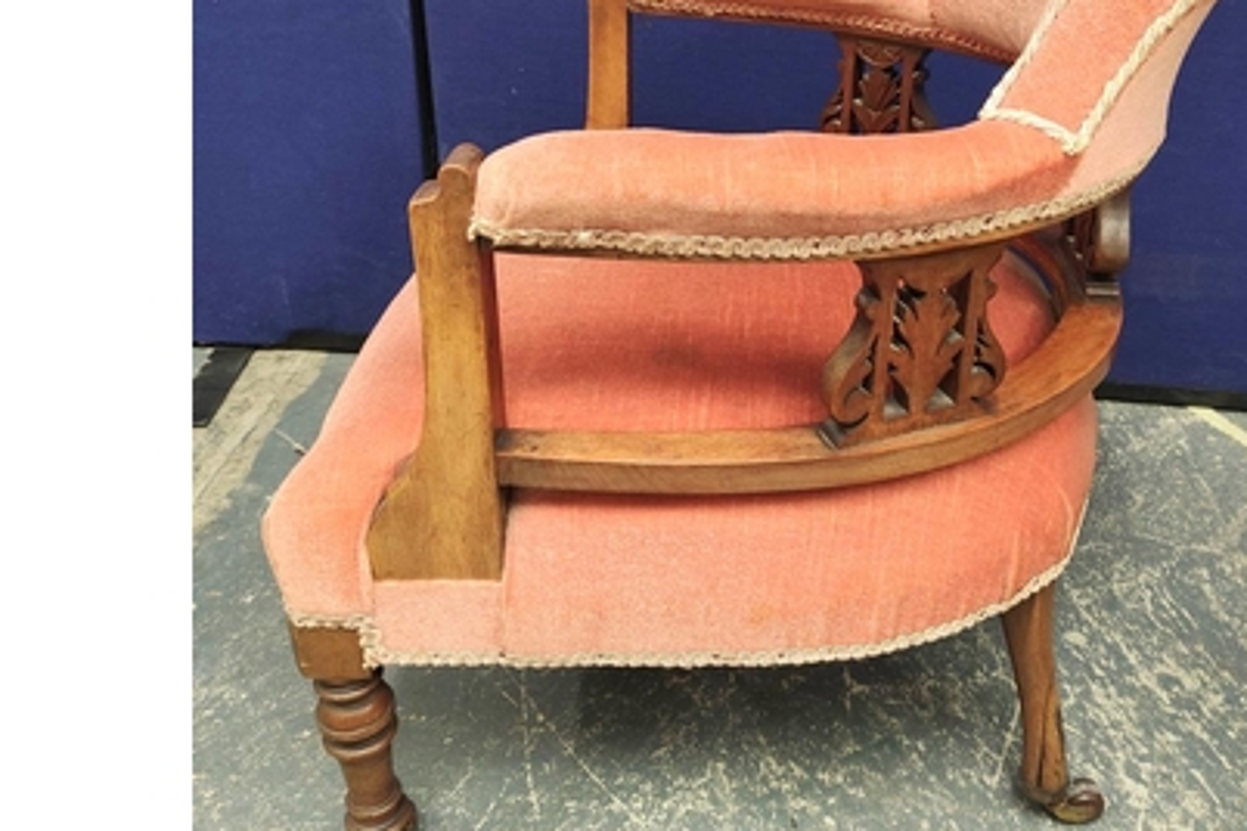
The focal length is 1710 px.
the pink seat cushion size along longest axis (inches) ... 22.3
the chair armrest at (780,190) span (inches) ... 15.9
